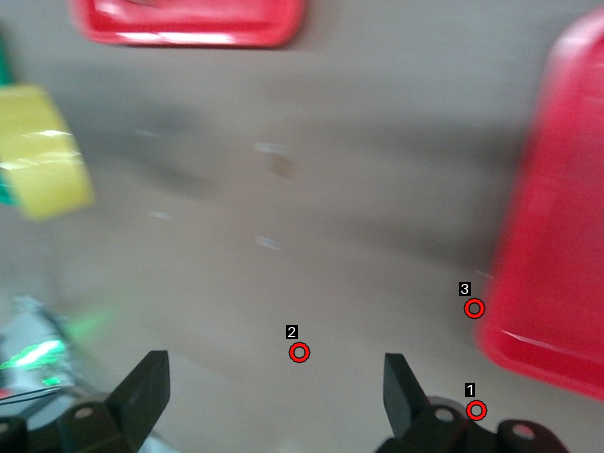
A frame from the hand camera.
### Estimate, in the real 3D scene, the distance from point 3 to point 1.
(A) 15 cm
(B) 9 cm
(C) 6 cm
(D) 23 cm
A

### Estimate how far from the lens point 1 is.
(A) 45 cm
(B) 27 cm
A

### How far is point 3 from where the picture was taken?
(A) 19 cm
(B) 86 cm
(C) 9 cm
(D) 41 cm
D

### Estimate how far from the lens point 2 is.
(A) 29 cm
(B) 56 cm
B

